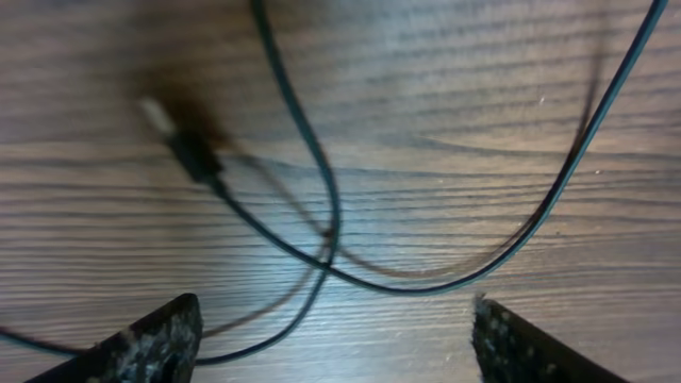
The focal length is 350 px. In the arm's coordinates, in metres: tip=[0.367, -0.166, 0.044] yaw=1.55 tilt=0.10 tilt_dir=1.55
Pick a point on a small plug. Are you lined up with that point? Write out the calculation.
Small plug: at (187, 144)
Spot straight below the gripper: (326, 214)
Error right in the picture ≈ -0.051 m
Error up in the picture ≈ 0.032 m
Picture right, in the arm's axes = (cos(yaw), sin(yaw)) = (cos(1.55), sin(1.55)) = (0.021, 1.000)
Picture up, in the arm's axes = (-sin(yaw), cos(yaw)) = (-1.000, 0.021)
Move = error right * picture right + error up * picture up = -0.051 * (0.021, 1.000) + 0.032 * (-1.000, 0.021) = (-0.033, -0.050) m
Target = tip + move = (0.367, -0.166) + (-0.033, -0.050) = (0.334, -0.216) m
Distance to move = sqrt((-0.033)^2 + (-0.050)^2) = 0.060 m
Lined up (within 0.02 m)? 0.060 >= 0.02, so no
